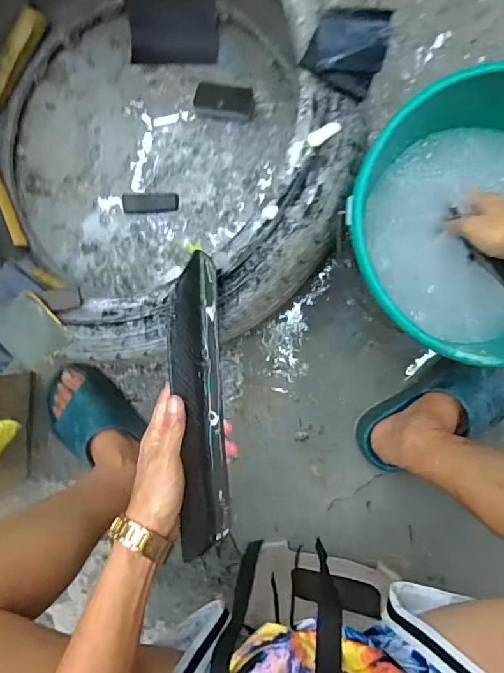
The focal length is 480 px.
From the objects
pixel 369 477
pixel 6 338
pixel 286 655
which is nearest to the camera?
pixel 286 655

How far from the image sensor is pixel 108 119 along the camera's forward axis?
0.75 m

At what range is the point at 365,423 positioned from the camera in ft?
2.31

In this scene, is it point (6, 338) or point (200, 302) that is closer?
point (200, 302)

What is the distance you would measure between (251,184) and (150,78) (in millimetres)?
225

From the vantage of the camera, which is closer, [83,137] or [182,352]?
[182,352]

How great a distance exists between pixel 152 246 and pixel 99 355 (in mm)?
261

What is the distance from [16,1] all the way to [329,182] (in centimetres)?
57.0

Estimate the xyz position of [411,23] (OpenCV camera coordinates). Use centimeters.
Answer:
(22.8, -44.8, 68.9)

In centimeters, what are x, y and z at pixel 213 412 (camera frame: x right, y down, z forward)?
(-3.7, 7.3, 46.3)

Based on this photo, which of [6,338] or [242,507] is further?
[242,507]

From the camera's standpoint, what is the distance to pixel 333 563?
0.69m

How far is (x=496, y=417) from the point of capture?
2.115 ft

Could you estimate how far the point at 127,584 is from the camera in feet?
1.24

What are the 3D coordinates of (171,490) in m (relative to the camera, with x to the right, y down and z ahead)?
(-0.068, 0.130, 0.407)

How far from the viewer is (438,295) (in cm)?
56.3

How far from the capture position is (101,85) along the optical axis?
2.445 feet

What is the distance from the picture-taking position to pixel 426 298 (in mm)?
561

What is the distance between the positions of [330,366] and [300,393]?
0.201 feet

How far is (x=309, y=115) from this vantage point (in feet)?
1.61

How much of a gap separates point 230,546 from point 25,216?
60.5 centimetres

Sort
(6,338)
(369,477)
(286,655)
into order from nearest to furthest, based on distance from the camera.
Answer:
(286,655), (6,338), (369,477)

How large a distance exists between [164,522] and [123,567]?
1.77 inches
